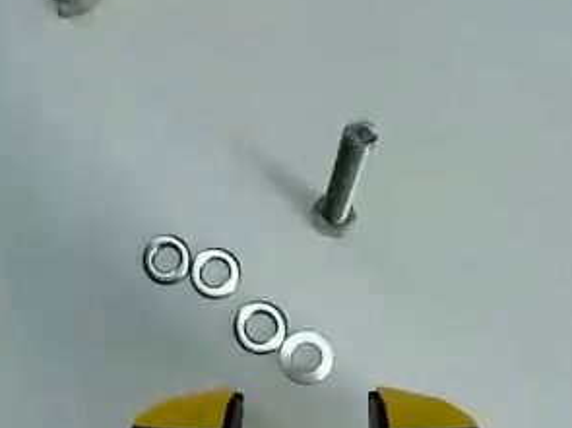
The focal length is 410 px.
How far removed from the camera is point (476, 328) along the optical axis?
143mm

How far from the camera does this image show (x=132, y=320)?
5.62 inches

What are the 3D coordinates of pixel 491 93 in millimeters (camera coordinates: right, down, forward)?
(107, -63, 188)

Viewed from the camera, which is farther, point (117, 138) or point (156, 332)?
point (117, 138)

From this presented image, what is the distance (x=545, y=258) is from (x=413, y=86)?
4.04 inches

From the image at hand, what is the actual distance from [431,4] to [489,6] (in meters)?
0.045

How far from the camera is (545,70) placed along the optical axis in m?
0.198

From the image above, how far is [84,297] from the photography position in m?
0.145

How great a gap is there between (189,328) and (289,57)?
13.4 centimetres

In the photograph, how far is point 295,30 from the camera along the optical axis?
0.656 feet

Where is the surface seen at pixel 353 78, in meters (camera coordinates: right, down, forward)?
(0.033, -0.065, 0.188)

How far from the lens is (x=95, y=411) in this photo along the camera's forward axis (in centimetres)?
12.9

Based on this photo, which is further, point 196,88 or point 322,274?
point 196,88

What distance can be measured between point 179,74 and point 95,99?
0.044 meters

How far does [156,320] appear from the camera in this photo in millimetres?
143

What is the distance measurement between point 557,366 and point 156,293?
6.56 inches

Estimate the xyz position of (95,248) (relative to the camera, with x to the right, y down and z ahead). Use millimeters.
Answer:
(-77, 14, 153)

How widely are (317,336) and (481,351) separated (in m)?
0.065

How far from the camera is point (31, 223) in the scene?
15.7cm

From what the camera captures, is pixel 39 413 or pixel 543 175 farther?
pixel 543 175

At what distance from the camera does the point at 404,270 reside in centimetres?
15.2
